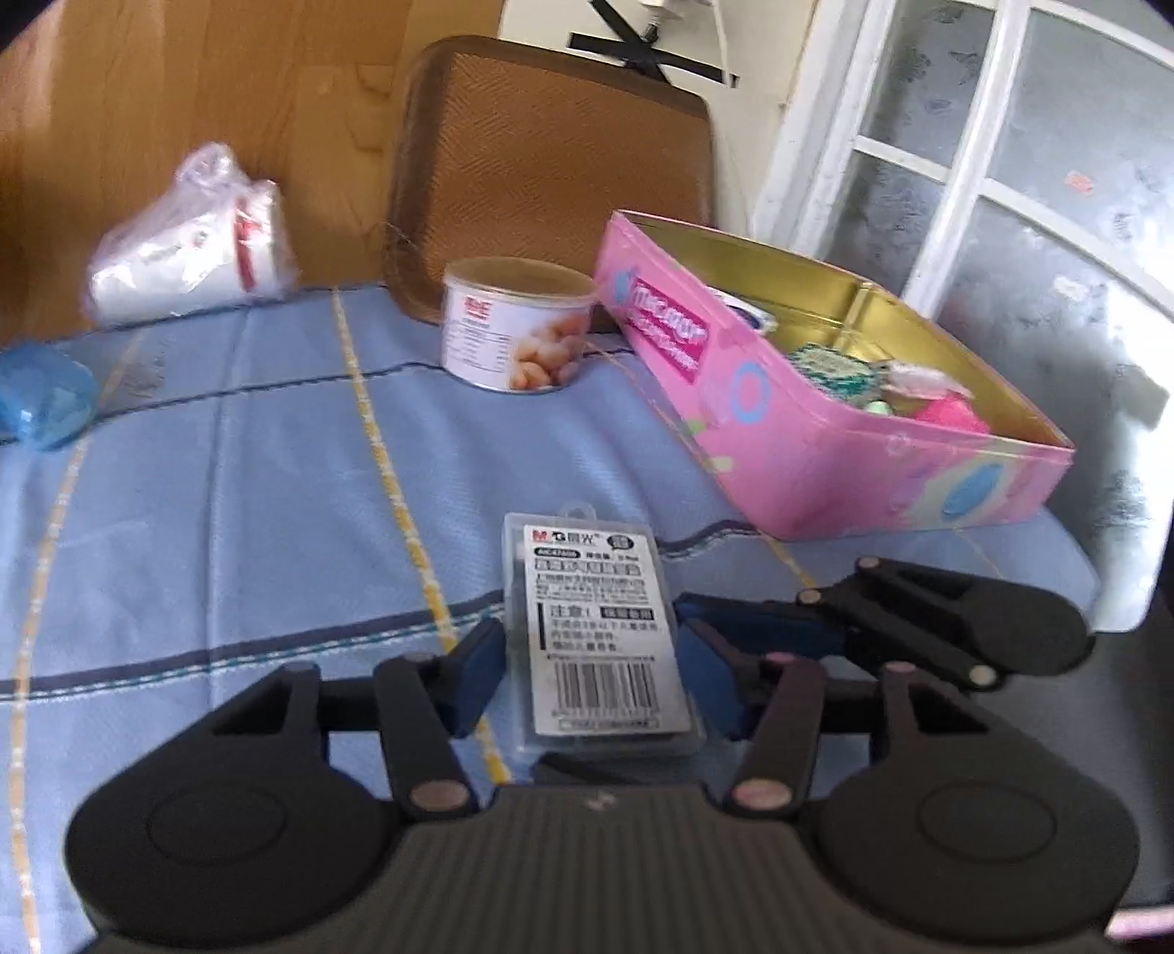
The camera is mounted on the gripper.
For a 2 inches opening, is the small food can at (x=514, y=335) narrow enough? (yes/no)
no
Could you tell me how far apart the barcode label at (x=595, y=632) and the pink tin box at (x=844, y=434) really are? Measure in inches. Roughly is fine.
approximately 5 inches
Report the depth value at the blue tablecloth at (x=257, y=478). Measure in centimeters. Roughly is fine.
approximately 19 centimeters
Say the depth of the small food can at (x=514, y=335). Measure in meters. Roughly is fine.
approximately 0.27 meters
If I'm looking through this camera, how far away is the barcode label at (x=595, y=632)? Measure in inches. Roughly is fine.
approximately 7 inches
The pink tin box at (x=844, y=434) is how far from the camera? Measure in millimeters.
approximately 207 millimeters
